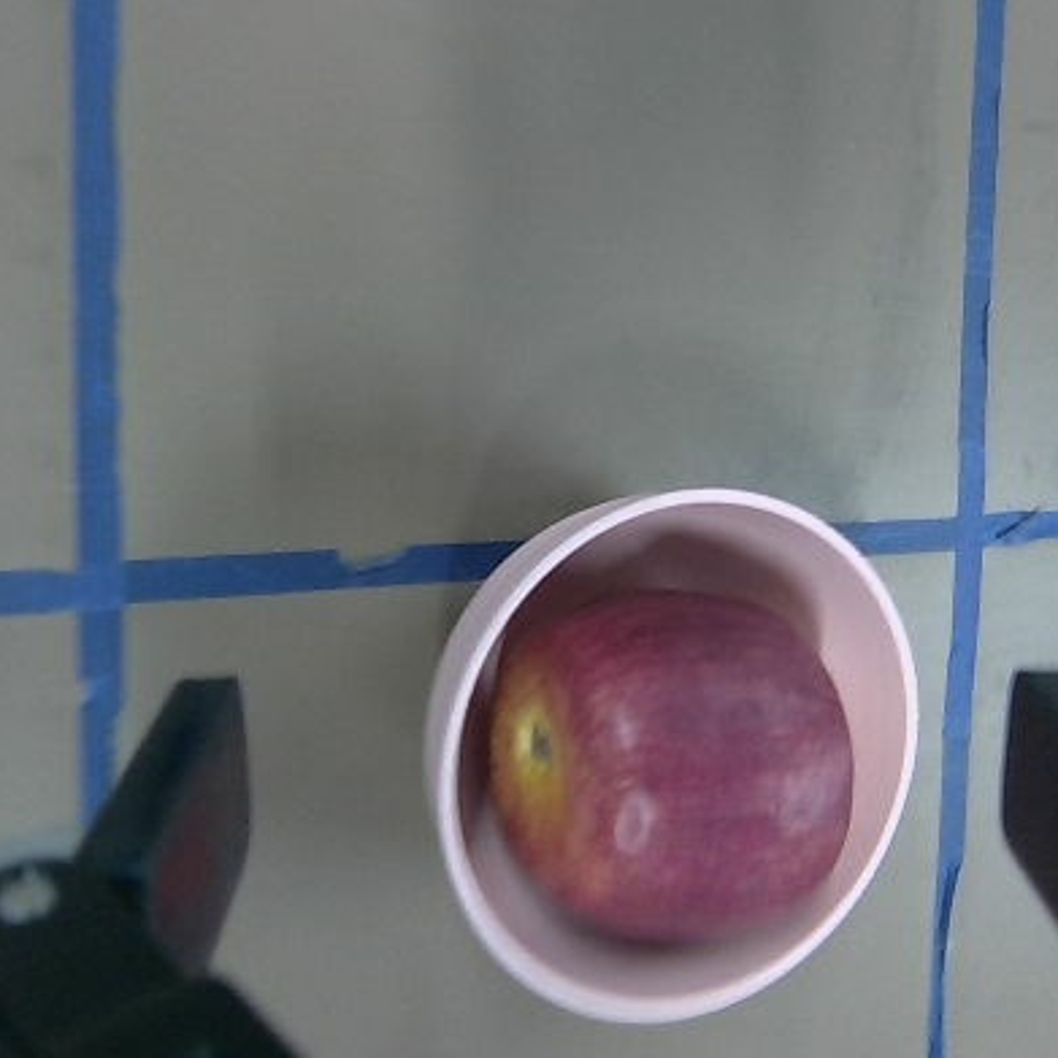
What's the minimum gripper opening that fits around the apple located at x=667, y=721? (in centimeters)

roughly 7.9 cm

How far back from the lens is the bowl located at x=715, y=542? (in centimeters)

roughly 30.6 cm

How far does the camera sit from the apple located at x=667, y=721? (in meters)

roughly 0.263 m

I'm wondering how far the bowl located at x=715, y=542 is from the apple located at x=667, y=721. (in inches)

roughly 2.2 in

